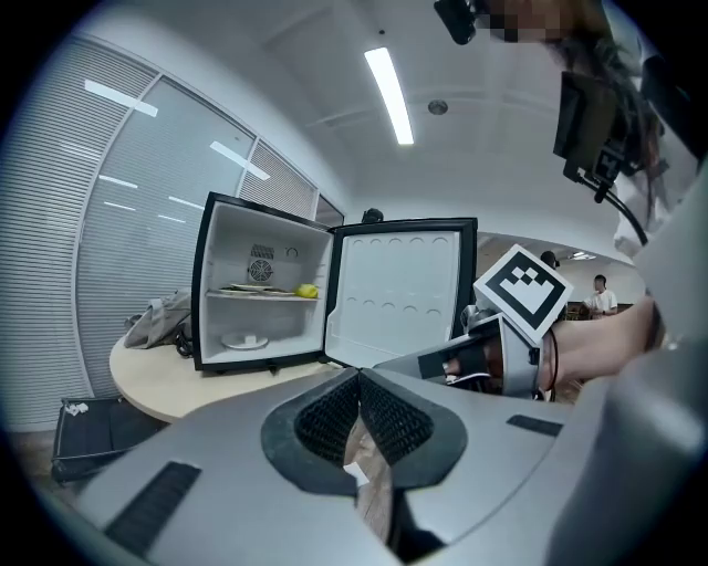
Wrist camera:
How far from the camera would you say the spot at (292, 239) is? Round it. Spell it out. Answer: Sixty-three centimetres
Which sits closer to the camera, the spot at (433, 142) or the spot at (342, 255), in this frame? Answer: The spot at (342, 255)
Compare the depth of the spot at (240, 205) and the spot at (468, 396). Which is farther? Answer: The spot at (240, 205)
How long would a straight line from the spot at (342, 255) to the spot at (433, 142) be? Round it. Spell it out. Answer: Three hundred twelve centimetres
closer one? the spot at (460, 242) / the spot at (391, 407) Answer: The spot at (391, 407)
Find the distance between the spot at (240, 205) and the spot at (391, 407). Round it. Spell it out. Answer: Fifty-one centimetres
dist the spot at (292, 239) to the spot at (468, 396)? Round it. Spell it out. Answer: Sixty-eight centimetres
